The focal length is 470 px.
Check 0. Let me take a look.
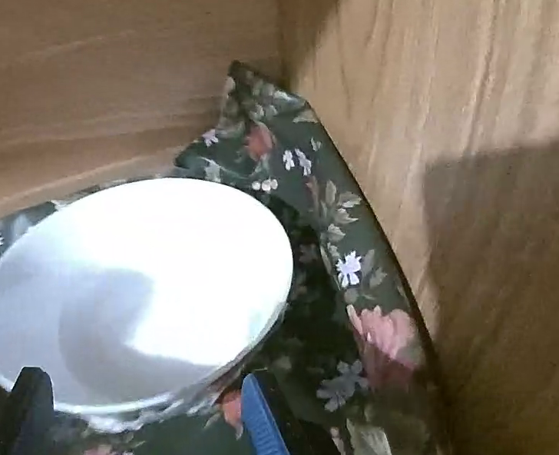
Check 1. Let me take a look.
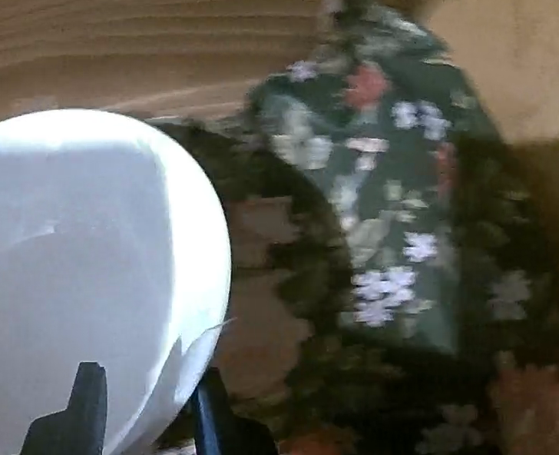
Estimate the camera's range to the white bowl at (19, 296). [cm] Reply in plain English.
The distance between the lens and the white bowl at (19, 296) is 16.8 centimeters.
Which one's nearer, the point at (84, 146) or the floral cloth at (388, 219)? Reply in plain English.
Comparing the point at (84, 146) and the floral cloth at (388, 219), the smaller distance from the camera belongs to the point at (84, 146).
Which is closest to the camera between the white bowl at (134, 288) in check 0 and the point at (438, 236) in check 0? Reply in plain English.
The white bowl at (134, 288) in check 0 and the point at (438, 236) in check 0 differ in depth, and the closer of them is the point at (438, 236) in check 0.
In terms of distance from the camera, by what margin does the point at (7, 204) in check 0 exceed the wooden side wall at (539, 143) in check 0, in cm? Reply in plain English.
The additional distance from the camera to the point at (7, 204) in check 0, beyond the wooden side wall at (539, 143) in check 0, is 15.1 centimeters.
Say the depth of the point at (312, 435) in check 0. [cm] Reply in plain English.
The depth of the point at (312, 435) in check 0 is 8.9 centimeters.
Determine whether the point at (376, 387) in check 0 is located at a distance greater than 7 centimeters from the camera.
Yes.
